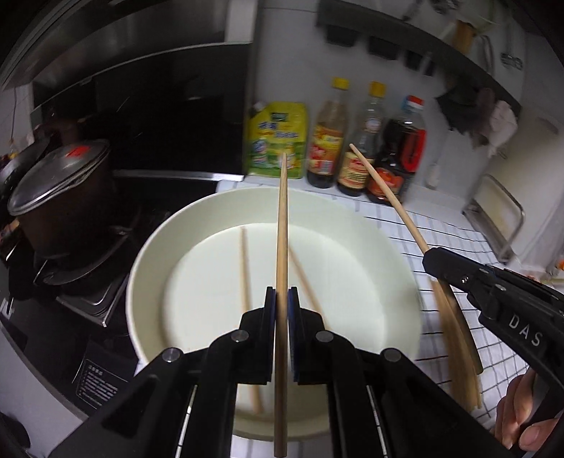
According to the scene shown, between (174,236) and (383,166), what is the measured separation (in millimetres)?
402

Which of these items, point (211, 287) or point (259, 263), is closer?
point (211, 287)

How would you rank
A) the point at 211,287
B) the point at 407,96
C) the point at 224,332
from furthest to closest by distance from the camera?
the point at 407,96, the point at 211,287, the point at 224,332

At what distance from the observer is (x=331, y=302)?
0.238 m

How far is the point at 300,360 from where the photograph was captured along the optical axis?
0.224ft

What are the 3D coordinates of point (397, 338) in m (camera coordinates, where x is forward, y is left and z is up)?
(0.180, -0.117, -0.110)

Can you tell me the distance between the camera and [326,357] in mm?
69

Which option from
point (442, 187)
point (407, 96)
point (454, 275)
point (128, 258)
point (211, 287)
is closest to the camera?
point (454, 275)

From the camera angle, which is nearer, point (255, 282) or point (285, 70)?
point (255, 282)

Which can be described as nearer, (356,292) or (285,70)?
(356,292)

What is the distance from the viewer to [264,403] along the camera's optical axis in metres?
0.146

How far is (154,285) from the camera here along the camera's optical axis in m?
0.200

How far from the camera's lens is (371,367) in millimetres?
64

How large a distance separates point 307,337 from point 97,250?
29.1 centimetres

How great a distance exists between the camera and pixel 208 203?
26.7cm

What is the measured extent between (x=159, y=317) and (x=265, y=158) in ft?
1.274

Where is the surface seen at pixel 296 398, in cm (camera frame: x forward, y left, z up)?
(15.2, -1.3, -15.0)

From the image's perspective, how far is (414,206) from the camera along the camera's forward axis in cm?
49.2

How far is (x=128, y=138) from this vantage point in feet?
1.348

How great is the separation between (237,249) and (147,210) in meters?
0.211

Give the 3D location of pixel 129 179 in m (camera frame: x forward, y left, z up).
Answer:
(0.448, 0.381, 0.128)

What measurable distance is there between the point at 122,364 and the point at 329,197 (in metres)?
0.416

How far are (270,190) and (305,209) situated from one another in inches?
2.21
